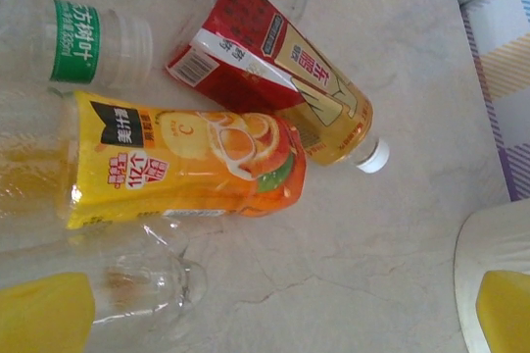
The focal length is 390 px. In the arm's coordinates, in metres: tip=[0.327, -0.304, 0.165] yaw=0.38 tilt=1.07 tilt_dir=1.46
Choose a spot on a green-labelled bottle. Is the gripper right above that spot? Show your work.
Green-labelled bottle: at (92, 33)
Spot straight below the gripper: (100, 309)
Error right in the image ≈ -0.041 m
Error up in the image ≈ 0.120 m
Image right, in the arm's axes = (cos(yaw), sin(yaw)) = (cos(0.38), sin(0.38)) = (0.929, 0.371)
Image up, in the arm's axes = (-sin(yaw), cos(yaw)) = (-0.371, 0.929)
Move = error right × image right + error up × image up = -0.041 × (0.929, 0.371) + 0.120 × (-0.371, 0.929) = (-0.083, 0.096) m
Target = tip + move = (0.327, -0.304) + (-0.083, 0.096) = (0.244, -0.208) m
Distance to move = √((-0.083)² + 0.096²) = 0.127 m
Lined up (within 0.02 m)? 0.127 ≥ 0.02, so no
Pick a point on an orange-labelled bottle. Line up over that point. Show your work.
Orange-labelled bottle: at (184, 170)
Spot straight below the gripper: (100, 309)
Error right in the image ≈ 0.010 m
Error up in the image ≈ 0.060 m
Image right, in the arm's axes = (cos(yaw), sin(yaw)) = (cos(0.38), sin(0.38)) = (0.929, 0.371)
Image up, in the arm's axes = (-sin(yaw), cos(yaw)) = (-0.371, 0.929)
Move = error right × image right + error up × image up = 0.010 × (0.929, 0.371) + 0.060 × (-0.371, 0.929) = (-0.013, 0.059) m
Target = tip + move = (0.327, -0.304) + (-0.013, 0.059) = (0.314, -0.245) m
Distance to move = √((-0.013)² + 0.059²) = 0.060 m
Lined up already (within 0.02 m)? 0.060 ≥ 0.02, so no
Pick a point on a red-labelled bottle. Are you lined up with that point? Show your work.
Red-labelled bottle: at (266, 67)
Spot straight below the gripper: (100, 309)
Error right in the image ≈ 0.050 m
Error up in the image ≈ 0.132 m
Image right, in the arm's axes = (cos(yaw), sin(yaw)) = (cos(0.38), sin(0.38)) = (0.929, 0.371)
Image up, in the arm's axes = (-sin(yaw), cos(yaw)) = (-0.371, 0.929)
Move = error right × image right + error up × image up = 0.050 × (0.929, 0.371) + 0.132 × (-0.371, 0.929) = (-0.003, 0.141) m
Target = tip + move = (0.327, -0.304) + (-0.003, 0.141) = (0.324, -0.163) m
Distance to move = √((-0.003)² + 0.141²) = 0.141 m
Lined up (within 0.02 m)? 0.141 ≥ 0.02, so no
